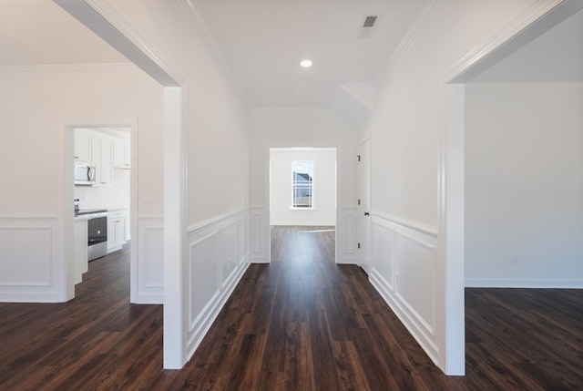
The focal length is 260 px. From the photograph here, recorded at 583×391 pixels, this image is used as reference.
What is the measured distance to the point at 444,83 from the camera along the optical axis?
1.90 m

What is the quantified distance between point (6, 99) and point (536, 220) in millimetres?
6778

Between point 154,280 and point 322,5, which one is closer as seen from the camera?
point 322,5

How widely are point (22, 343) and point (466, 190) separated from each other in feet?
16.4

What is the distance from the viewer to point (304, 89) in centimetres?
382

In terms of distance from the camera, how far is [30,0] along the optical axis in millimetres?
1972

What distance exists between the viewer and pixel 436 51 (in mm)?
2053

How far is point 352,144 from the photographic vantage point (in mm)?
4723

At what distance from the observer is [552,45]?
8.08ft

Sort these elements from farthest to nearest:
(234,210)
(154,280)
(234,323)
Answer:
1. (234,210)
2. (154,280)
3. (234,323)

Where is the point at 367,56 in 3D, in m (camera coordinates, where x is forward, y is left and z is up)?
(2.90, -0.84, 1.53)

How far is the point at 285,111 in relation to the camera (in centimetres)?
474

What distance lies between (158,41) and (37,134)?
260 cm

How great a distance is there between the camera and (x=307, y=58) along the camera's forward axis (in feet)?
9.57

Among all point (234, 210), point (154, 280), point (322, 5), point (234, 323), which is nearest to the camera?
point (322, 5)

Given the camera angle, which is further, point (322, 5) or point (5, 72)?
point (5, 72)

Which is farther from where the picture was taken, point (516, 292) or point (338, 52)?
point (516, 292)

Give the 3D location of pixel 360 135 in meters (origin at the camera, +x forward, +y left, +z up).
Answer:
(4.55, -1.20, 1.05)

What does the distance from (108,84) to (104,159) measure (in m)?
2.93

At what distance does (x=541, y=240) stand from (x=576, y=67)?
2.09 metres

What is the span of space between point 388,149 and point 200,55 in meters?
2.25

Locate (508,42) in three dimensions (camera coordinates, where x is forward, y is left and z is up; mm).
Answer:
(1367, -1135, 799)

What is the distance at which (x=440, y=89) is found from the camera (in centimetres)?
197
